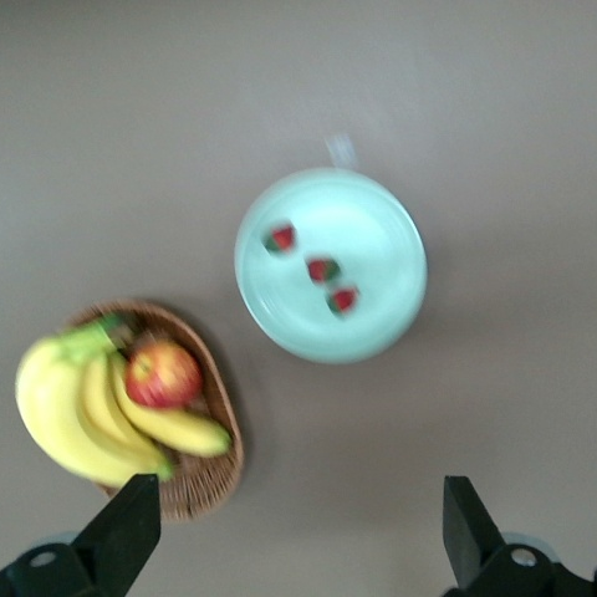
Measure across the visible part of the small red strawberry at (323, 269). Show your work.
Real span: about 3.3 cm
Edges: (309, 271), (340, 268)
Apparent span = sqrt((340 - 309)^2 + (271 - 268)^2) = 31 px
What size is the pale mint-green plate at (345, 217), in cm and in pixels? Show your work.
Real span: about 20.6 cm
Edges: (287, 178), (374, 353)
Apparent span = sqrt((374 - 287)^2 + (353 - 178)^2) = 195 px
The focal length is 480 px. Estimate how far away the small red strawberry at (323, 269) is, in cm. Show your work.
Depth = focal length * real span / apparent span = 480 * 3.3 / 31 = 51.1 cm
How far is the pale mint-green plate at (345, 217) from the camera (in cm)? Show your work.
Depth = focal length * real span / apparent span = 480 * 20.6 / 195 = 50.7 cm
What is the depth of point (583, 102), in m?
0.473
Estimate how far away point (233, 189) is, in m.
0.518
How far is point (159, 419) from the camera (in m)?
0.537
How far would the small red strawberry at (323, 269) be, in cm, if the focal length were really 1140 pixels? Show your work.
Depth = focal length * real span / apparent span = 1140 * 3.3 / 31 = 121.4 cm
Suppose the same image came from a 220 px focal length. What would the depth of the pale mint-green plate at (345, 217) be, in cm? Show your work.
Depth = focal length * real span / apparent span = 220 * 20.6 / 195 = 23.2 cm
